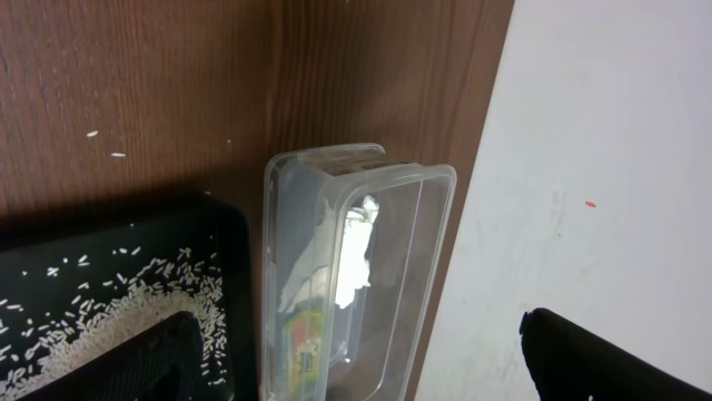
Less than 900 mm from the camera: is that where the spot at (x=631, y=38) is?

Yes

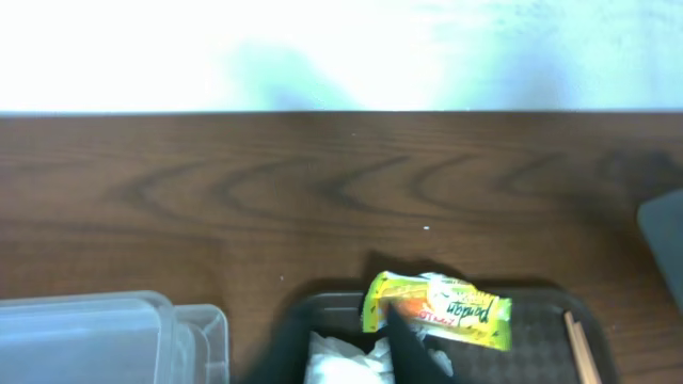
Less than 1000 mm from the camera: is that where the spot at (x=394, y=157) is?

Yes

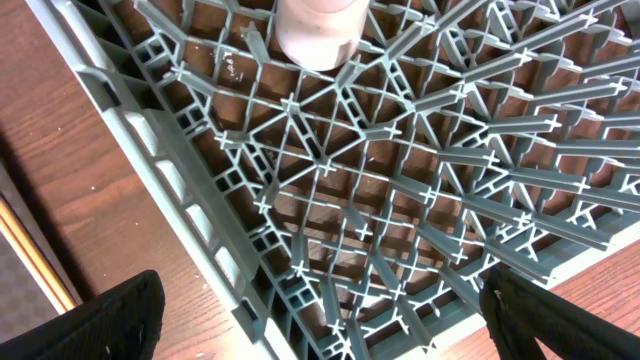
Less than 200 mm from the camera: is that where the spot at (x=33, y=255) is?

No

